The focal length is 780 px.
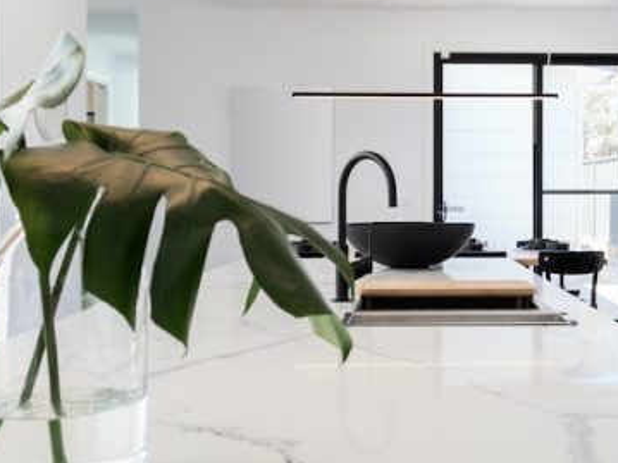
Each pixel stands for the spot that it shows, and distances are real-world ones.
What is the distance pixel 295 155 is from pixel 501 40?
1.98 metres

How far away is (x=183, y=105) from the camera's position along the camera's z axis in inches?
263

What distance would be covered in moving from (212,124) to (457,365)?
574 cm

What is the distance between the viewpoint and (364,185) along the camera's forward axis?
6.49 m

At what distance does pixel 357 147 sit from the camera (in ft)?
21.2

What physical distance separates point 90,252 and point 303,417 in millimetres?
521

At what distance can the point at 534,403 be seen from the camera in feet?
2.98

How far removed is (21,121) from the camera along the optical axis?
47 cm

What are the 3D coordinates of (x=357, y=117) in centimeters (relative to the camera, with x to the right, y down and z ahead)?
(41, -95, 648)

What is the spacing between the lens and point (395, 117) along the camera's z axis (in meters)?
6.40

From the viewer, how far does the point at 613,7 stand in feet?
19.7

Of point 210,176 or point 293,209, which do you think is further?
point 293,209

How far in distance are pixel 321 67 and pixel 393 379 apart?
5.69 meters

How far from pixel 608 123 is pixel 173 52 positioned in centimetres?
370

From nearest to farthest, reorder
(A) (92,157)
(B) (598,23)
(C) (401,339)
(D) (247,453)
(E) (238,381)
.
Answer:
(A) (92,157) → (D) (247,453) → (E) (238,381) → (C) (401,339) → (B) (598,23)

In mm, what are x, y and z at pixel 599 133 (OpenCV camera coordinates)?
(2463, -833, 6278)

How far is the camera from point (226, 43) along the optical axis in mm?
6639

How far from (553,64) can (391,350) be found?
5580mm

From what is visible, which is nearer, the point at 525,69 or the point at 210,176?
the point at 210,176

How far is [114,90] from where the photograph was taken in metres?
10.4

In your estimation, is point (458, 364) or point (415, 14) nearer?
point (458, 364)

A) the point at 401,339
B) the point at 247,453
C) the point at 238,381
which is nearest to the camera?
the point at 247,453

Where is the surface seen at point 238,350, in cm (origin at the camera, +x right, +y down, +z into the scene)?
(-11, 19, 129)
